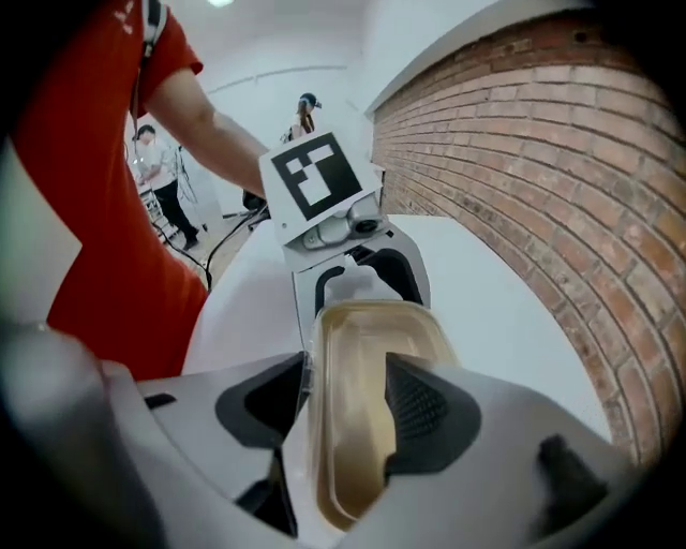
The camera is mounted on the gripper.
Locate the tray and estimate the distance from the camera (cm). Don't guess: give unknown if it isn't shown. <359, 353>, 13.8 cm
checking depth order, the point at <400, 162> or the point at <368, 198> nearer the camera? The point at <368, 198>
